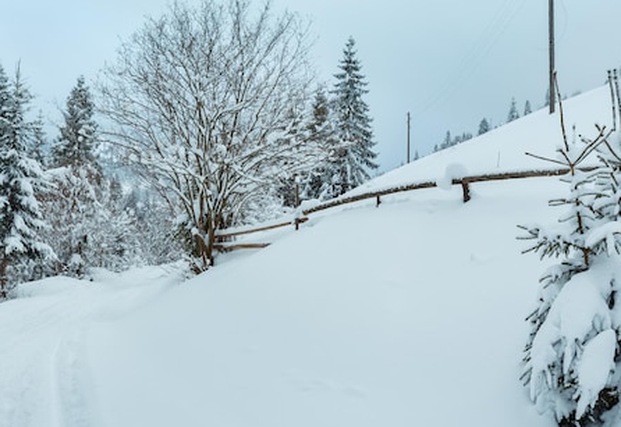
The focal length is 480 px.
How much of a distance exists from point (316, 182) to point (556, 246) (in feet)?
84.3

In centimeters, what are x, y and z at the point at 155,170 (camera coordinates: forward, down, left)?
(1325, -121, 436)

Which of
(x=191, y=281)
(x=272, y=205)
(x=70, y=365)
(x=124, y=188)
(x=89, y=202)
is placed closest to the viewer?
(x=70, y=365)

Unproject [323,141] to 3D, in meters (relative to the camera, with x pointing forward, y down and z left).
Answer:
(14.00, -2.12, -0.37)

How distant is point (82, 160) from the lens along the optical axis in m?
27.8

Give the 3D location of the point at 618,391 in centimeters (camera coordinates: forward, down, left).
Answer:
(331, 118, -204)

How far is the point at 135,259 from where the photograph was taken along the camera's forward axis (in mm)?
38457

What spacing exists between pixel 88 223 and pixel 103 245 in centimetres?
275

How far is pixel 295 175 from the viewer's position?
14745mm

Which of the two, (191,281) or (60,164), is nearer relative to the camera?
(191,281)

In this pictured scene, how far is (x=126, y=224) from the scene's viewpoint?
3325cm

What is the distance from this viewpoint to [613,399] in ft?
11.0

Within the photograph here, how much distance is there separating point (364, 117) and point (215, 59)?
18.2m

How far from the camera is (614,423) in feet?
10.9

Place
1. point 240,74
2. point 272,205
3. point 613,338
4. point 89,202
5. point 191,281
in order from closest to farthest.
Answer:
point 613,338 → point 191,281 → point 240,74 → point 272,205 → point 89,202

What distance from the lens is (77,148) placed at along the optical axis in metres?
27.8

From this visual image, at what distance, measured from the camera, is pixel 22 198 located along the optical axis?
2004 cm

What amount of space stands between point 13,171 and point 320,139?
1425cm

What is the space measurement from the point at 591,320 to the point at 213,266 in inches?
416

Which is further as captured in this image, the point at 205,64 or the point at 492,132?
the point at 492,132

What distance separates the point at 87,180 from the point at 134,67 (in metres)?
16.2

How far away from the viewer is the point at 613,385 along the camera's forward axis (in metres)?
3.32

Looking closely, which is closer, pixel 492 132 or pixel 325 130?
pixel 325 130
